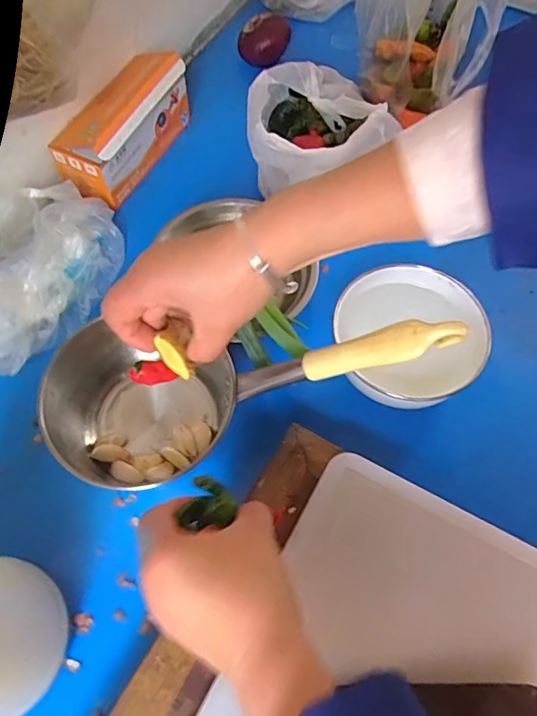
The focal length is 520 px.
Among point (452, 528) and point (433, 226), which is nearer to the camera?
point (433, 226)

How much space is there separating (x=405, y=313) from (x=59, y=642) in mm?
417

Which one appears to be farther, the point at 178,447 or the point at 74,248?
the point at 74,248

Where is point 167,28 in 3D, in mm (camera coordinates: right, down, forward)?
(-134, -434, 690)

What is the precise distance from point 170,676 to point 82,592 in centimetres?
11.7

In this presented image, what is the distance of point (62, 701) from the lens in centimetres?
40.9

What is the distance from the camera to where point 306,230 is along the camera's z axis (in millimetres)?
311

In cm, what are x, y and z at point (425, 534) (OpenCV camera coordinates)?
(12.2, 13.7, 40.6)

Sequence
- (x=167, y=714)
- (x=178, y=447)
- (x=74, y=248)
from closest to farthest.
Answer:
(x=167, y=714) < (x=178, y=447) < (x=74, y=248)

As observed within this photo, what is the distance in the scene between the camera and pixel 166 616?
0.976 ft

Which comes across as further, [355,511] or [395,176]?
[355,511]

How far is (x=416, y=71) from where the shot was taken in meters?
0.647

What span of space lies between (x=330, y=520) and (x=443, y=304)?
242mm

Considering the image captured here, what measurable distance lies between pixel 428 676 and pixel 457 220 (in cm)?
29.9

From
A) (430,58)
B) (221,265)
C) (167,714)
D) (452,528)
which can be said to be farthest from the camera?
(430,58)

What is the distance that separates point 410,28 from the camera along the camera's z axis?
0.596 meters

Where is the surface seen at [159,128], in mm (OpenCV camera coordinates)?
(-133, -279, 637)

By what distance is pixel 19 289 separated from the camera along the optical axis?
0.533 meters

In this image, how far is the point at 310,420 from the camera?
0.501 meters

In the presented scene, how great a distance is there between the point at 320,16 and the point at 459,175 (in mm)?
642

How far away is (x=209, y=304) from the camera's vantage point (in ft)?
1.105

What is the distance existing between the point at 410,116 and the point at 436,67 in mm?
71

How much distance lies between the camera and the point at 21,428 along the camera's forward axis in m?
0.507
